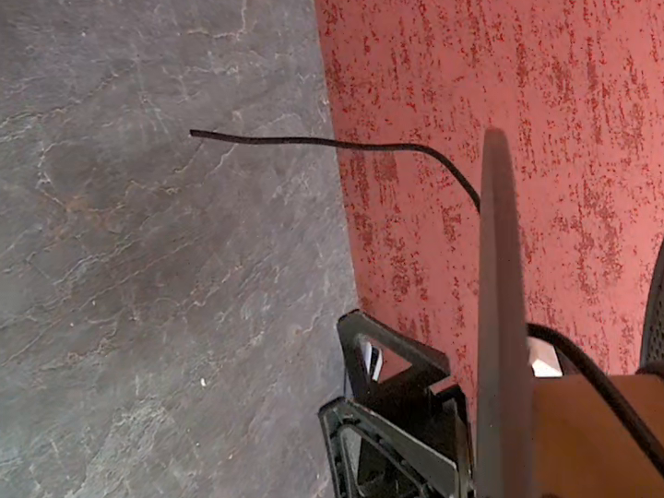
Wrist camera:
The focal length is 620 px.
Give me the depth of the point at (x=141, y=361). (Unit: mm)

Somewhere near 472 millimeters.

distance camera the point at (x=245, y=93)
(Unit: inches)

23.3 inches, roughly.

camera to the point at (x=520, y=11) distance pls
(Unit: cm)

Maybe 67.2 centimeters.

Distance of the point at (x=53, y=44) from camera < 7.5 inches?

No.

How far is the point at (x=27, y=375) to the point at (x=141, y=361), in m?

It's about 0.079 meters.

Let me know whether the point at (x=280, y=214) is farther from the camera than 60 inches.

No.

